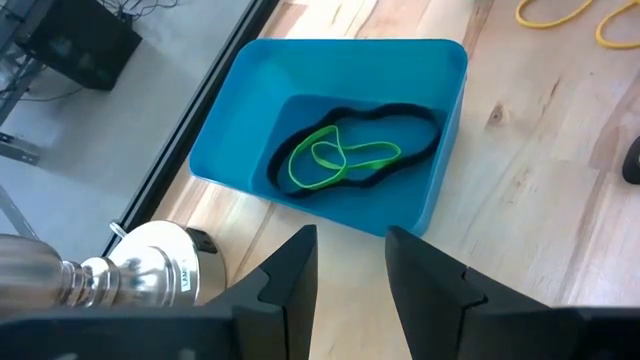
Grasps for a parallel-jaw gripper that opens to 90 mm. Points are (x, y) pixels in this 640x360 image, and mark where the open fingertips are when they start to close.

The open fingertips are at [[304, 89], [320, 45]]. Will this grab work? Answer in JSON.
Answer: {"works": true}

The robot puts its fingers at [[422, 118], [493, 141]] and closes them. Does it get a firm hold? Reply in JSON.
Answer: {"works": true}

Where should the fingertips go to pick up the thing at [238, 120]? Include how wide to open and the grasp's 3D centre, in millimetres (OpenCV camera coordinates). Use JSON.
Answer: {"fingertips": [[418, 122], [499, 138]], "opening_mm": 51, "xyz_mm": [85, -34, 206]}

